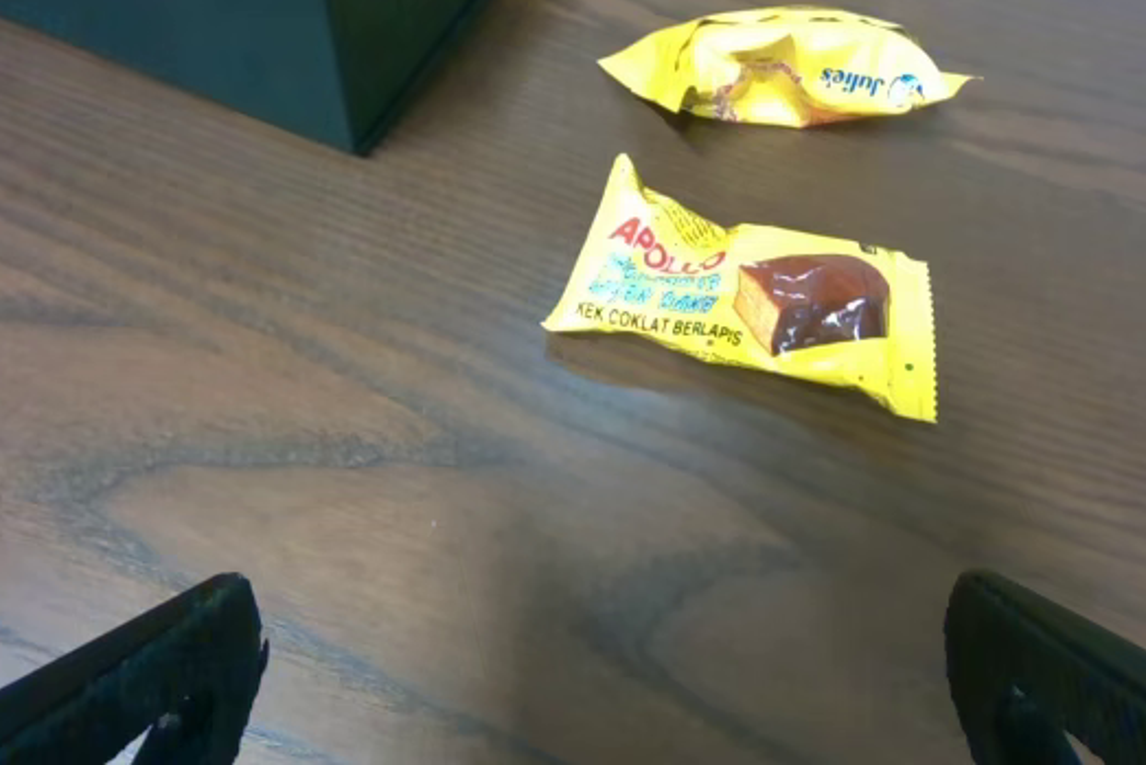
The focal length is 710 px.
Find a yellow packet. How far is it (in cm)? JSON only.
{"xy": [789, 303], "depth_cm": 19.5}
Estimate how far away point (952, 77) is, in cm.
24.6
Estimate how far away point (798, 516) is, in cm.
19.3
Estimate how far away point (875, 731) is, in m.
0.170
